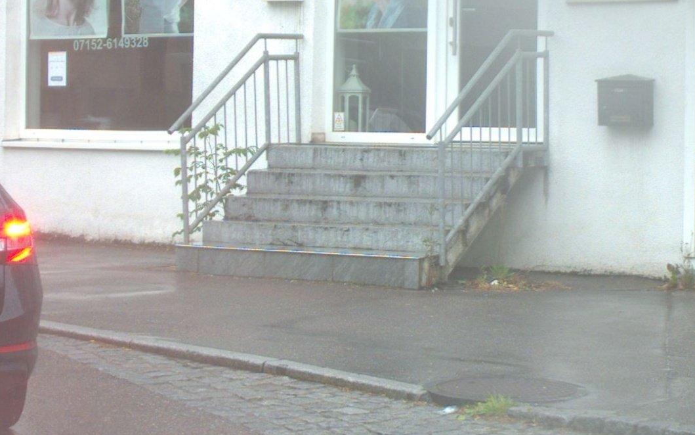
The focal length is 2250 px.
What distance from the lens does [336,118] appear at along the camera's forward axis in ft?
59.5

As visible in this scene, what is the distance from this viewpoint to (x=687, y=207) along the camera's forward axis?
16280 mm

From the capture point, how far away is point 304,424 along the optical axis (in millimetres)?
10316

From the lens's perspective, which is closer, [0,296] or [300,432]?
[0,296]

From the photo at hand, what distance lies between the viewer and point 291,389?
11238mm

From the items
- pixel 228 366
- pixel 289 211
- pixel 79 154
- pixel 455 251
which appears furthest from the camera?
pixel 79 154

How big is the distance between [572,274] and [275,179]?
2.38 m

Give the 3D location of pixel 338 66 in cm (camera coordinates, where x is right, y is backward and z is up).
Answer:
(-7, -1810, 121)

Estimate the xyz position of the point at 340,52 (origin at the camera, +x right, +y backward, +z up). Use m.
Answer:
(-0.06, -18.11, 1.32)

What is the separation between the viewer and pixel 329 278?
1596 cm

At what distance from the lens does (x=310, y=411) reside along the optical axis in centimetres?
1055

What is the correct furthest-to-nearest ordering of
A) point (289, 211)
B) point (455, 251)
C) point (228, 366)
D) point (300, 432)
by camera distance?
point (289, 211) > point (455, 251) > point (228, 366) > point (300, 432)

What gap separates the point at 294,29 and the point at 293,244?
7.90 ft

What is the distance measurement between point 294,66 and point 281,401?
7.64 m

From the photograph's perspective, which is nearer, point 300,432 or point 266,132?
point 300,432

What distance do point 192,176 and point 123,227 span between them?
0.85 metres

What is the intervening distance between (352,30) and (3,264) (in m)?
9.80

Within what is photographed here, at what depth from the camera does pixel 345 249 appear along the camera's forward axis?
1626cm

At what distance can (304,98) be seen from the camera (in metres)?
18.2

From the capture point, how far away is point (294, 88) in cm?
1824

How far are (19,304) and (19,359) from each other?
0.71 feet

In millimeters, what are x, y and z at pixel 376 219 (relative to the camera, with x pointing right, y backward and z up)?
(209, -16419, -15)

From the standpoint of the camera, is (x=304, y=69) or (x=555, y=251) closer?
(x=555, y=251)
